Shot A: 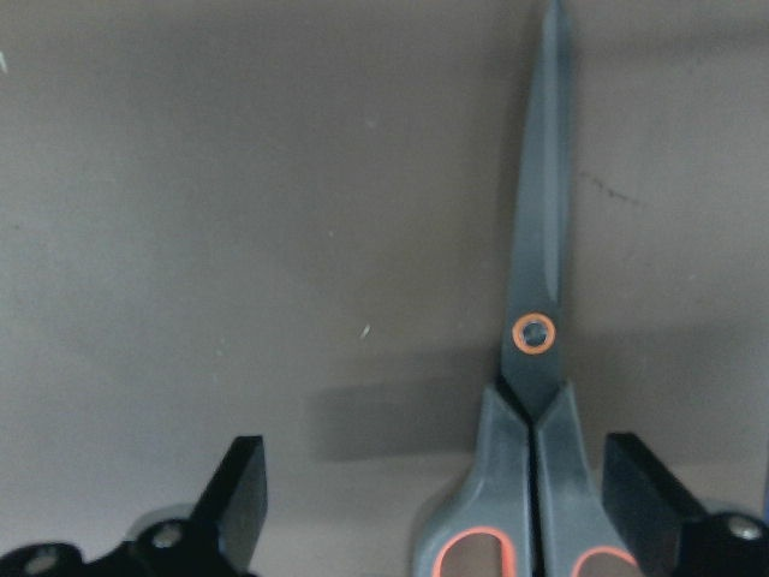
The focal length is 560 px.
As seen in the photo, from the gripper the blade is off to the right.
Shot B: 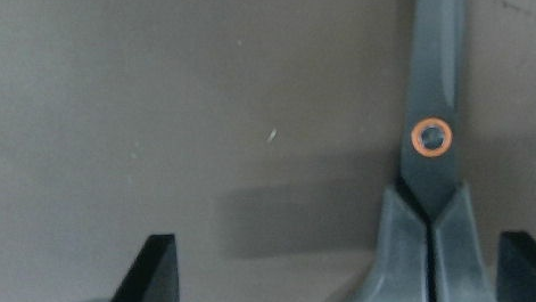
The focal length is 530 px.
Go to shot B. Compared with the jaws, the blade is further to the right in the image.
